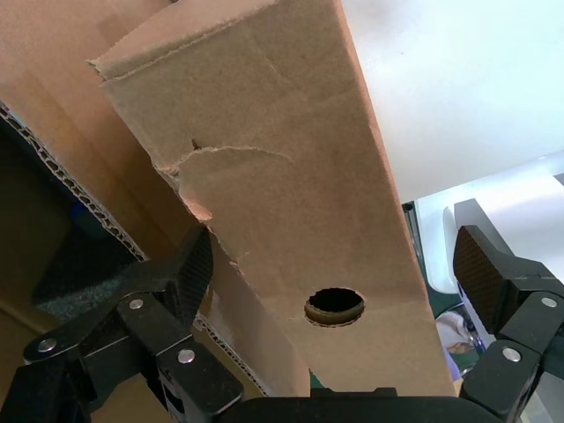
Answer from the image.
**Measure the surface at (x=440, y=89) to the surface at (x=523, y=191), straight line.**
The Euclidean distance from the surface at (x=440, y=89) to the surface at (x=523, y=191) measures 691 mm.

**Measure the surface at (x=411, y=90) to the surface at (x=463, y=216), straight line.**
The Euclidean distance from the surface at (x=411, y=90) to the surface at (x=463, y=216) measures 651 mm.

**Measure the surface at (x=417, y=226) to the surface at (x=417, y=43), straight line.**
The Euclidean distance from the surface at (x=417, y=226) to the surface at (x=417, y=43) measures 739 mm.

**Give me the depth of the surface at (x=500, y=48).**
The depth of the surface at (x=500, y=48) is 298 mm.

